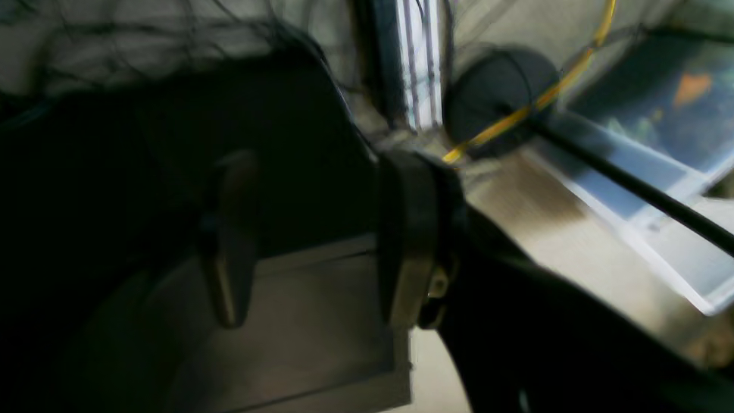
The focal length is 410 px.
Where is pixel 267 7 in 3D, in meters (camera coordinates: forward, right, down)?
(0.295, -0.073, -0.146)

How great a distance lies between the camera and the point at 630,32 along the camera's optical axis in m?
0.371

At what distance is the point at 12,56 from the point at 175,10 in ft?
0.398

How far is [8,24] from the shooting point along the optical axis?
25.8cm

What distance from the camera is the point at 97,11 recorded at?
0.881ft

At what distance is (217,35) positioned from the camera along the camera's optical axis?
0.972 feet

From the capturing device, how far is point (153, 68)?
298mm

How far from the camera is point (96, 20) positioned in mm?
271

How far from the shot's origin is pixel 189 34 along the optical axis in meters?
0.291

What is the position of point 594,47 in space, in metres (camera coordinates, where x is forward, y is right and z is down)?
(0.372, 0.195, -0.138)

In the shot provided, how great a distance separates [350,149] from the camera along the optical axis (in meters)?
0.280

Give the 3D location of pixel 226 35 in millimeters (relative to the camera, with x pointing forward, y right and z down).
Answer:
(298, -105, -128)

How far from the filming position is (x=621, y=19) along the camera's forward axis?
14.31 inches
